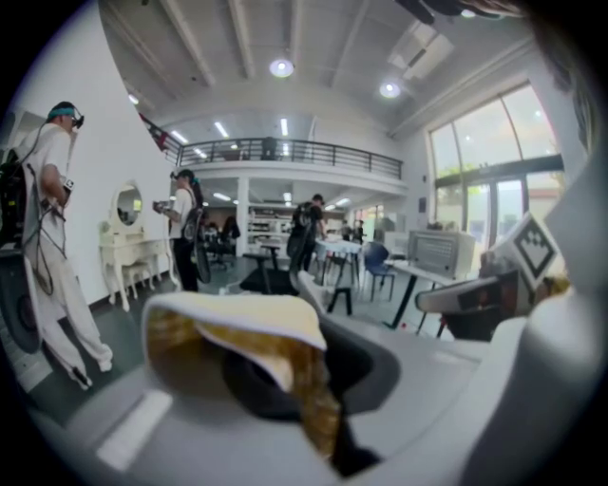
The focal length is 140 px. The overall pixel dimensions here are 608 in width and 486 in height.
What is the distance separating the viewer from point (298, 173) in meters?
3.670

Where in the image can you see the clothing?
[249,322]

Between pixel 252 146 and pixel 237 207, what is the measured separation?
6.401ft

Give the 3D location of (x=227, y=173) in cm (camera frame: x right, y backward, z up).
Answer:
(-215.3, -343.9, 194.9)

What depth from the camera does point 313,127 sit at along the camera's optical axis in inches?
149.37

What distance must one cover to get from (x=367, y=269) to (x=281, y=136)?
184.46 inches

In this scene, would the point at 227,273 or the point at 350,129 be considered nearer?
the point at 227,273

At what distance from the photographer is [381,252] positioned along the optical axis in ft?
6.873

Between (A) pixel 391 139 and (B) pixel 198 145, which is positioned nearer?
(B) pixel 198 145

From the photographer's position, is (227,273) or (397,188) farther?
(397,188)

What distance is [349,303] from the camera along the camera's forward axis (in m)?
0.830

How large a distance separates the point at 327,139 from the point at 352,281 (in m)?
4.181

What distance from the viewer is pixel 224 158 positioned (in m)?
3.578

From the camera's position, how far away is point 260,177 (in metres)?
3.560

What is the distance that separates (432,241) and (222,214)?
579.9 cm

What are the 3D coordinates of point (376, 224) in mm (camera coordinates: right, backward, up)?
(2748, -5136, 728)

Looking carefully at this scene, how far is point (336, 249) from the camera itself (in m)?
2.067

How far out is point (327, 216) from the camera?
17.441 feet
